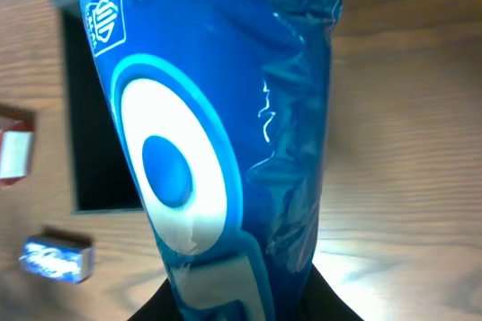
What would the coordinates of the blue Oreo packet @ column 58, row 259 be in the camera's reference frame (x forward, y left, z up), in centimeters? (31.9, 20.1, -11.2)
